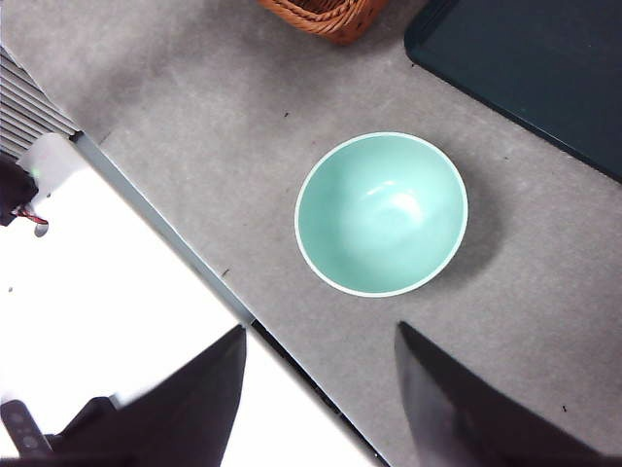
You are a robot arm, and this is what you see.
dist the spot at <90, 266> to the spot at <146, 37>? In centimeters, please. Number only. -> 26.6
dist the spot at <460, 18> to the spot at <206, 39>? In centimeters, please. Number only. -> 26.0
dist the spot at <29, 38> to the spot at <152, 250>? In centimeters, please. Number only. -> 38.2
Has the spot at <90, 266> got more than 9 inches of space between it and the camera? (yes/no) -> yes
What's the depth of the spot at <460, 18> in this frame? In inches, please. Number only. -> 15.1
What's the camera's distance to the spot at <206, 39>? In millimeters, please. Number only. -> 473
